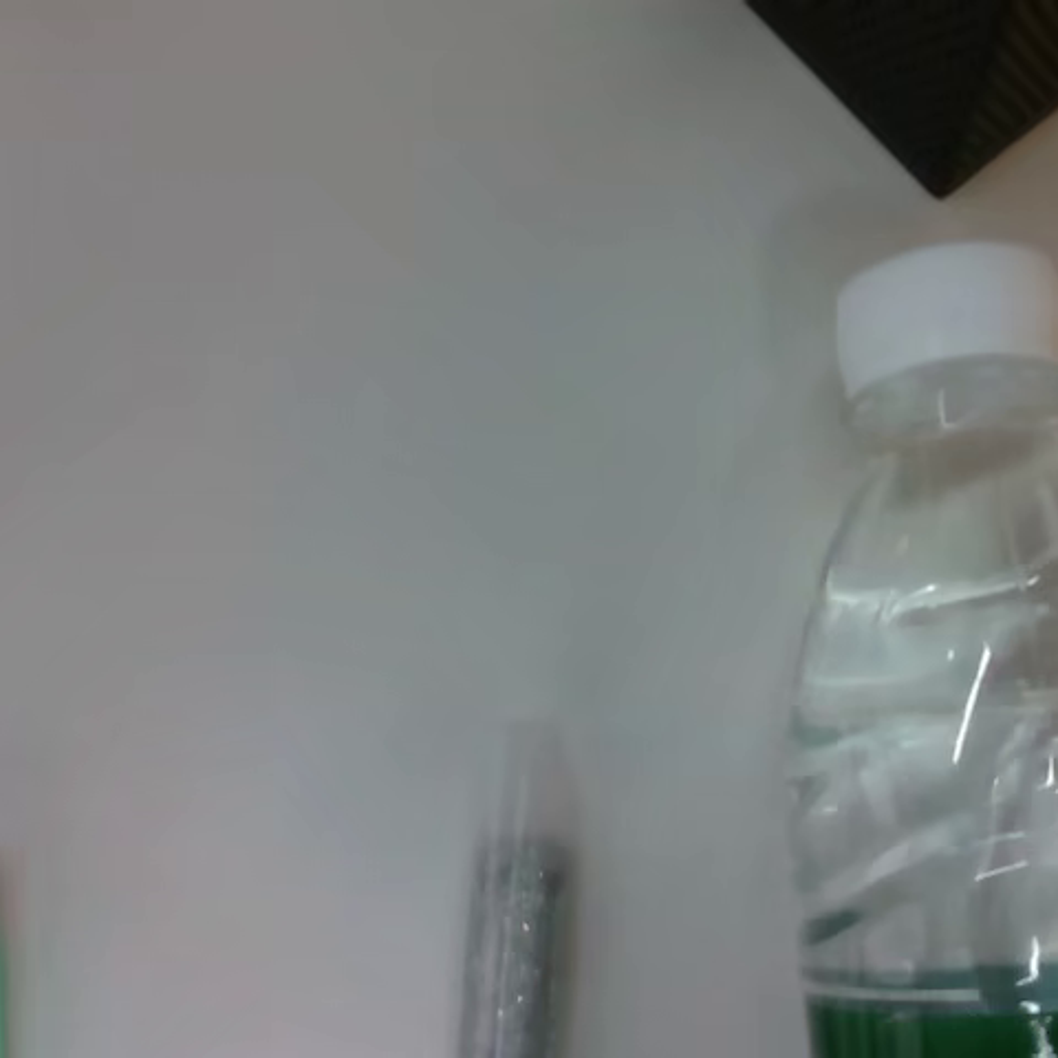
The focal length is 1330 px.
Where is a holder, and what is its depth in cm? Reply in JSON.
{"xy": [962, 67], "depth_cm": 19.4}
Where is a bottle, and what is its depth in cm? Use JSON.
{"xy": [1006, 730], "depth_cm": 16.7}
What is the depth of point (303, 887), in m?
0.20
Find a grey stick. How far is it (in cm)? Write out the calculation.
Position in the image: (514, 913)
Edge pixels: (471, 887), (576, 894)
Size in pixels = sqrt((576 - 471)^2 + (894 - 887)^2) = 105 px
Actual size ≈ 1.6 cm
Depth = focal length * actual size / size in pixels = 1330 * 1.6 / 105 = 20.3 cm
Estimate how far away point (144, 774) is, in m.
0.20
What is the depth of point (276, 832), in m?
0.20
